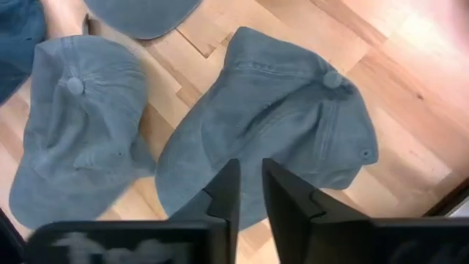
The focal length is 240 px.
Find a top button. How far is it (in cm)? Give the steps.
Location: (333, 77)
Edges: (326, 73), (339, 86)
Apparent size = √((339 - 326)² + (86 - 73)²) = 18 px
Actual size ≈ 1.9 cm
Distance from the camera = focal length × actual size / apparent size = 240 × 1.9 / 18 = 25.3 cm
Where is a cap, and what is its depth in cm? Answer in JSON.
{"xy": [143, 18], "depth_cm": 30.9}
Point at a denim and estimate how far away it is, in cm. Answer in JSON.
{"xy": [279, 111], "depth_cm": 26.4}
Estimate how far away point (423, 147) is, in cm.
29.0
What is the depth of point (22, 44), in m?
0.298
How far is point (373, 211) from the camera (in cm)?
30.0
